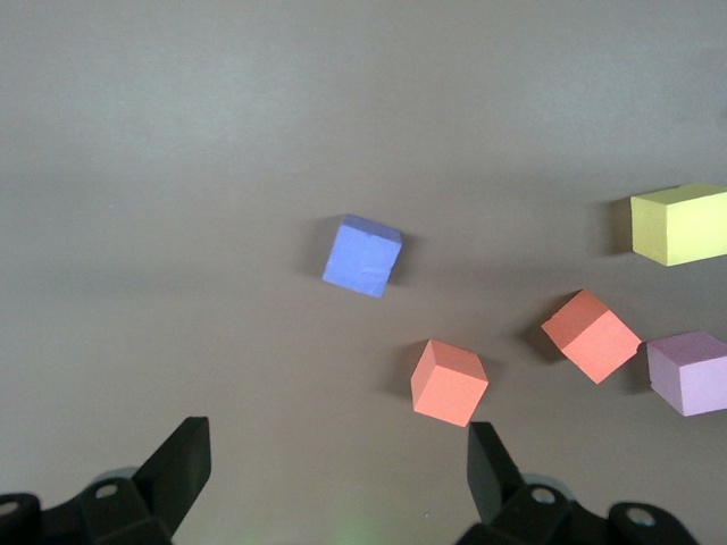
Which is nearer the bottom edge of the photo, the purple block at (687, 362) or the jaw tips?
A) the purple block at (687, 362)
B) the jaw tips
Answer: B) the jaw tips
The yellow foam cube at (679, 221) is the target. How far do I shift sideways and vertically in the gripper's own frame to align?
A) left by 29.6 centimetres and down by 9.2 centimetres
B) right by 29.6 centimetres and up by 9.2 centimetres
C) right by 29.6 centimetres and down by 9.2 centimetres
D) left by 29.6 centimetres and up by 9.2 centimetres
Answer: B) right by 29.6 centimetres and up by 9.2 centimetres
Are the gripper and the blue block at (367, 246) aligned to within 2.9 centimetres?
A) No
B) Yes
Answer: A) No
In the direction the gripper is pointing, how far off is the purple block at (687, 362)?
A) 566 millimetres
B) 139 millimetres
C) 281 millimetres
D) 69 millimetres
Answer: C) 281 millimetres
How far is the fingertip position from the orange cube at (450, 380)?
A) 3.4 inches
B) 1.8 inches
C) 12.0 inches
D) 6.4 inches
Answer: C) 12.0 inches
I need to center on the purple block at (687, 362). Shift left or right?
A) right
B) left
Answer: A) right
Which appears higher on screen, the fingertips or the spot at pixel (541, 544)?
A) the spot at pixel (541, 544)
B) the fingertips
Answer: B) the fingertips
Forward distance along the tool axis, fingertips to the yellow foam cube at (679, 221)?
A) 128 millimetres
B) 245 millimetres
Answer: B) 245 millimetres
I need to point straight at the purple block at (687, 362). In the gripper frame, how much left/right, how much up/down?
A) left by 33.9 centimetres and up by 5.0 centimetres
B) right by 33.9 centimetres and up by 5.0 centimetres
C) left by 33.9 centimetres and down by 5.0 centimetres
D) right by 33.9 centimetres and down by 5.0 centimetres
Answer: D) right by 33.9 centimetres and down by 5.0 centimetres
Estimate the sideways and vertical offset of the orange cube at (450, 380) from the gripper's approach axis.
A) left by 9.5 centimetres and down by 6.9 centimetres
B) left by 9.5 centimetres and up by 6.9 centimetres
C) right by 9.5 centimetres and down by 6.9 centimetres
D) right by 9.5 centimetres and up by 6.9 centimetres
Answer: C) right by 9.5 centimetres and down by 6.9 centimetres
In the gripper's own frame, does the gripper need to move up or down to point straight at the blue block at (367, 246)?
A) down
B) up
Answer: B) up
